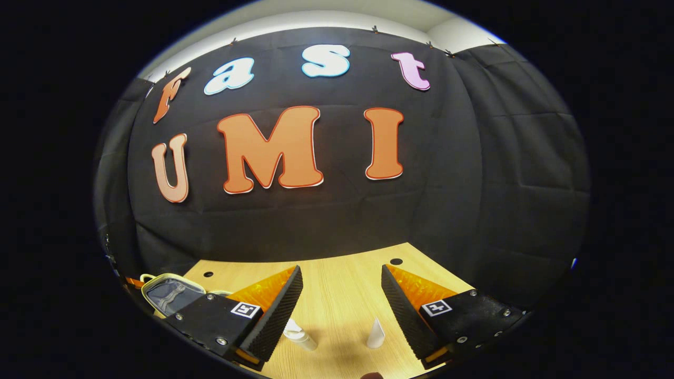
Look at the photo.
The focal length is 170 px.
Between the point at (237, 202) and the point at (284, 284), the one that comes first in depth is the point at (284, 284).
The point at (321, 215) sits 61.9 cm from the camera.
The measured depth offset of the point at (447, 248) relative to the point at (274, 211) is 10.4 cm.
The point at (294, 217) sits 60.2 cm from the camera.
